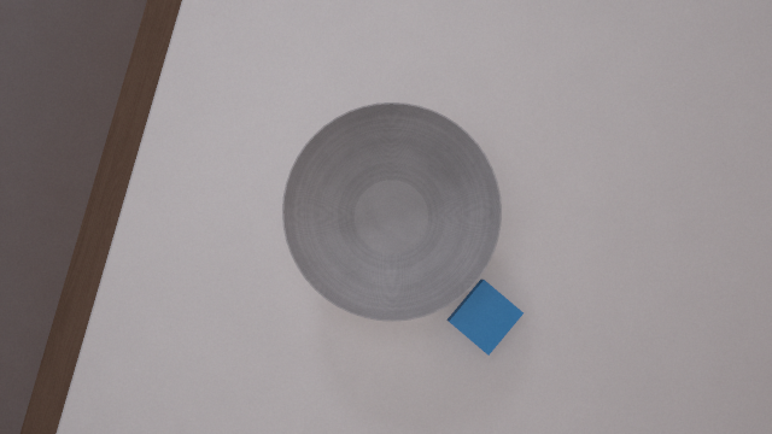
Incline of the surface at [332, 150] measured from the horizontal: 55 degrees
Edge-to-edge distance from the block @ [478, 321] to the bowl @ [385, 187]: 2.9 centimetres
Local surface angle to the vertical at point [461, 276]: 32 degrees
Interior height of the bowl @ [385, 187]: 6.1 centimetres
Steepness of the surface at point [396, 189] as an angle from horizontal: 0 degrees
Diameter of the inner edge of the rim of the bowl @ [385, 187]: 14.4 centimetres
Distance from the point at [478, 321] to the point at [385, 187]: 11.9 centimetres
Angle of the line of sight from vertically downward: 4 degrees
